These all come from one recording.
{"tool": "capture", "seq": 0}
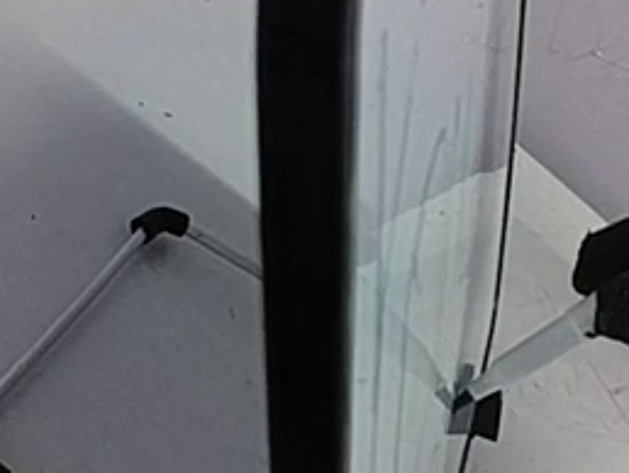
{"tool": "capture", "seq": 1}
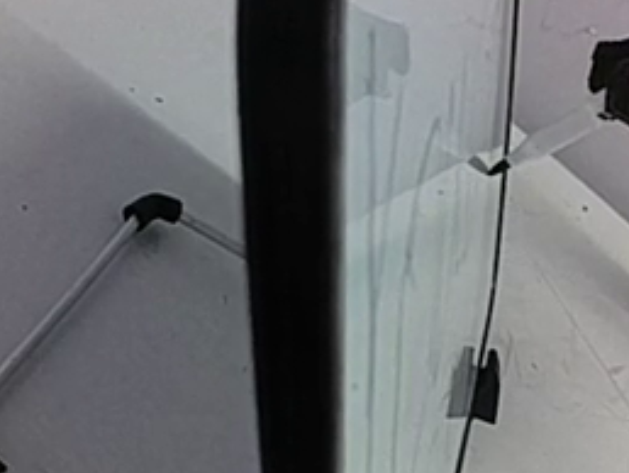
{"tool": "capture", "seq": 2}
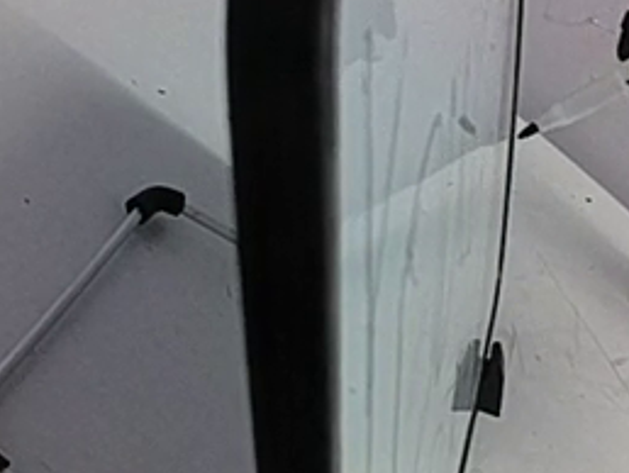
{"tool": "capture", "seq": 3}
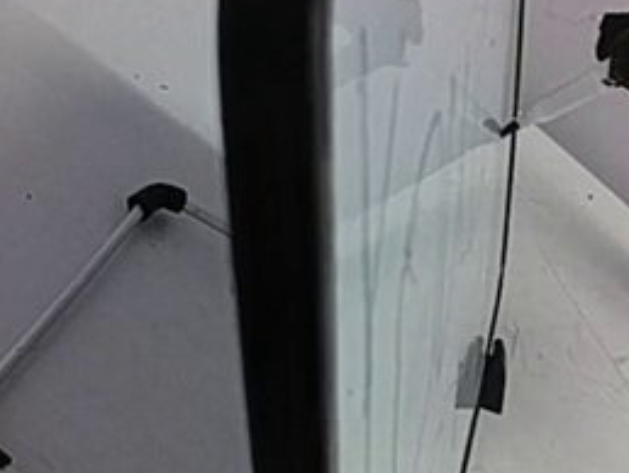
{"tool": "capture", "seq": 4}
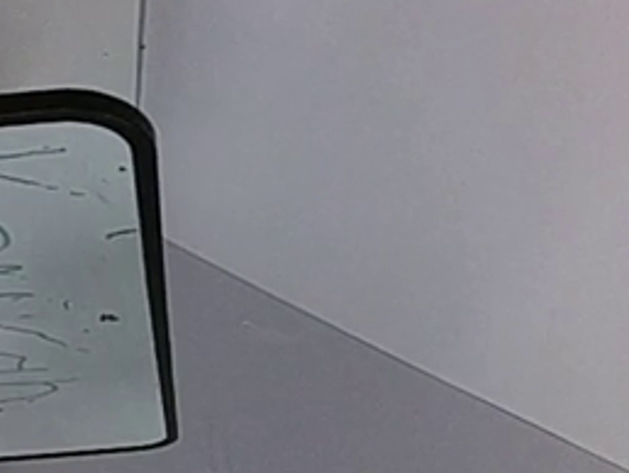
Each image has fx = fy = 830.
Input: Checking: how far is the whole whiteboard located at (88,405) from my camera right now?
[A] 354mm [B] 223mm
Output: A
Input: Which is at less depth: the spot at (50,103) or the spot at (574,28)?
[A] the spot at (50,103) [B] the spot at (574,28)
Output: A
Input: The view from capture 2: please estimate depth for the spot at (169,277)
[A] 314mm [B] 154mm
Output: A
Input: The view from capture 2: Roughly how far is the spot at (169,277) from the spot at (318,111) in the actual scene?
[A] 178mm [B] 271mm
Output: B
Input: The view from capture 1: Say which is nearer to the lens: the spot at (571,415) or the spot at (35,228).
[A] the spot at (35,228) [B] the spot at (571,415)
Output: A
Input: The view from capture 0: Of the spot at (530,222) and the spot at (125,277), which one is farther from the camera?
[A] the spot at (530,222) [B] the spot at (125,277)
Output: A
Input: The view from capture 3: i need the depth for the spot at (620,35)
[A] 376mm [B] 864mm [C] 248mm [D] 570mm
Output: C
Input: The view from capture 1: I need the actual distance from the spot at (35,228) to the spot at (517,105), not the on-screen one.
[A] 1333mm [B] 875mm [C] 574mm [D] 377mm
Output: C
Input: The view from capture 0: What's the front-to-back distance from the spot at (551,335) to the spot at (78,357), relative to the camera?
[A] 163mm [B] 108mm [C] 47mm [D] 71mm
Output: D
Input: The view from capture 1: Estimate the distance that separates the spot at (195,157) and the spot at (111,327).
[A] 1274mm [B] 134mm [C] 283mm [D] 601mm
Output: B
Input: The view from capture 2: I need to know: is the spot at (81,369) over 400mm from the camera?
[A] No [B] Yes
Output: A
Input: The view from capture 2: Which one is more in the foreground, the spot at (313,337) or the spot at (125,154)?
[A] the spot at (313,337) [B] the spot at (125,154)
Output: A
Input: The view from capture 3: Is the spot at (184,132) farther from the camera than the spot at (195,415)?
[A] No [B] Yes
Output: B
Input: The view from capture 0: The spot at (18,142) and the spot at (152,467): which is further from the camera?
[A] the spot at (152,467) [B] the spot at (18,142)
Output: B
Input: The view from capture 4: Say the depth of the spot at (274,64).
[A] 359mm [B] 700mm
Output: B
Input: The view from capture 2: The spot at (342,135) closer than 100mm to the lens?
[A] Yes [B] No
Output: A
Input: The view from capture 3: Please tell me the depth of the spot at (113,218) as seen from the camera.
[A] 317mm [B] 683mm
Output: A
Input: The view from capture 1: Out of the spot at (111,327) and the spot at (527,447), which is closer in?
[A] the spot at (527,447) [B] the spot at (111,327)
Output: B
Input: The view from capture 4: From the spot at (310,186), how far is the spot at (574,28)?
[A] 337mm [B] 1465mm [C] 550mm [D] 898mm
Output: A
